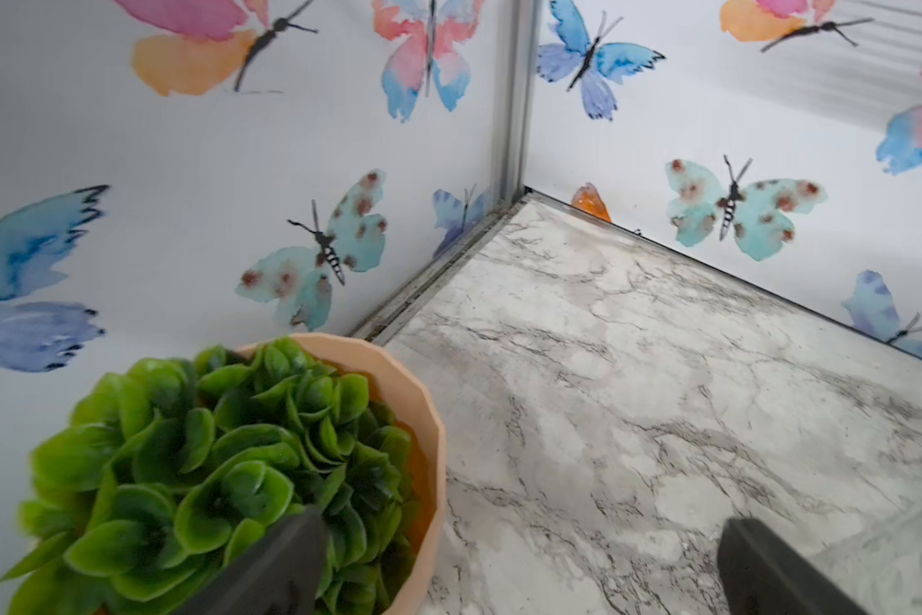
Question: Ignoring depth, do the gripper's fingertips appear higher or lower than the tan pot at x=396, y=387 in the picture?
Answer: lower

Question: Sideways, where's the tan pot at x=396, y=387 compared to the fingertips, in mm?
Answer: left by 60 millimeters

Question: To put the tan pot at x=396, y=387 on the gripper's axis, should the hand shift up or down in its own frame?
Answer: down

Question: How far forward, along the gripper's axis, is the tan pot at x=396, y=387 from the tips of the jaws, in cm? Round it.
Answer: roughly 11 centimeters

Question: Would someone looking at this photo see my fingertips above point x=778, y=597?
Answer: yes

